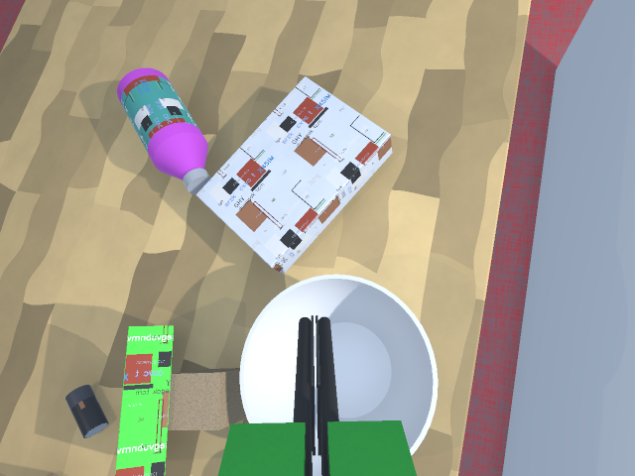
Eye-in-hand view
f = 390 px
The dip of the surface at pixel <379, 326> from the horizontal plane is 55°.
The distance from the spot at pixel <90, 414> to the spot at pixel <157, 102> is 14 inches.
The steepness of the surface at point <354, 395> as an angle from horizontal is 0°.
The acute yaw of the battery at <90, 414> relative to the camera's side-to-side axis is 51°.
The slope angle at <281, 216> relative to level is 0°.
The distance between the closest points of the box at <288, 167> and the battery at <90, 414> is 10 inches.
